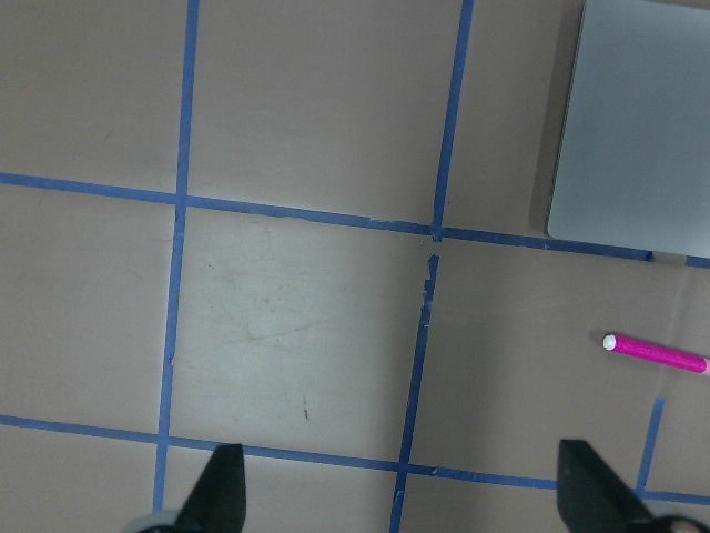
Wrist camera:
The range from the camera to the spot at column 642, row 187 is 0.469m.
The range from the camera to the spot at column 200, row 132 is 0.471m.
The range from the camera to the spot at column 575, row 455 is 0.134m.
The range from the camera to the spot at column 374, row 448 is 0.516m.
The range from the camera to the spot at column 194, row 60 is 0.461m.
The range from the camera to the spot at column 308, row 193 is 0.479m.
